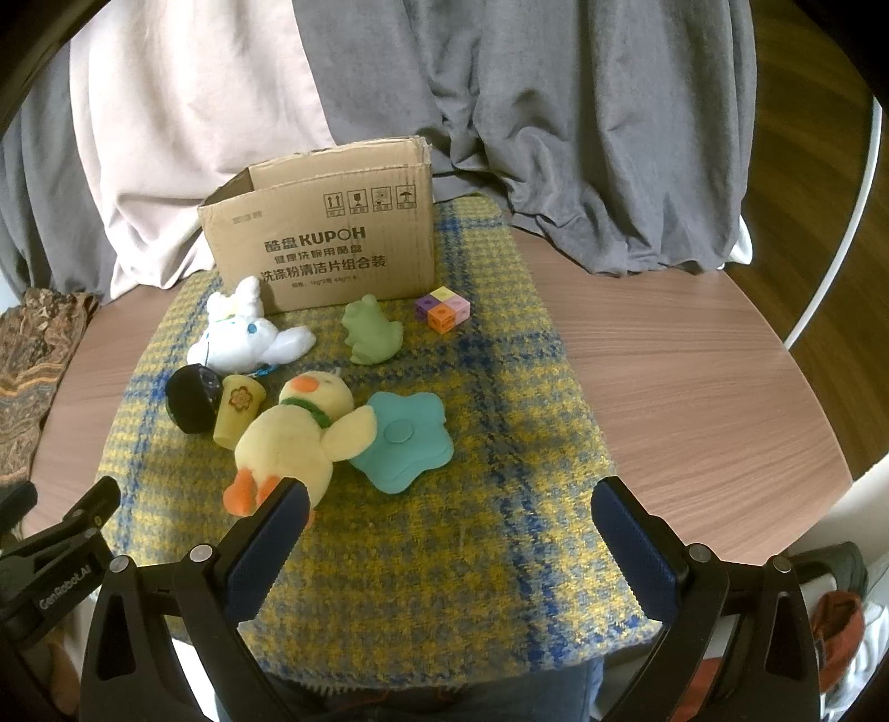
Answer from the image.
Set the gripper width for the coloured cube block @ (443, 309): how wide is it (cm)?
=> 4.6 cm or so.
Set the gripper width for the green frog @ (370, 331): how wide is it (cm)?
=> 5.1 cm or so.
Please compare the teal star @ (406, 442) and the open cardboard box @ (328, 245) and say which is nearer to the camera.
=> The teal star is in front.
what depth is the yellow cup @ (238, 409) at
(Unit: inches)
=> Its depth is about 9.4 in.
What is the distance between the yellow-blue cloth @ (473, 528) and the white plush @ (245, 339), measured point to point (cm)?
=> Approximately 24.7 cm.
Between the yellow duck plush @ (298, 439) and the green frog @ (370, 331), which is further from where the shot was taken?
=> The green frog.
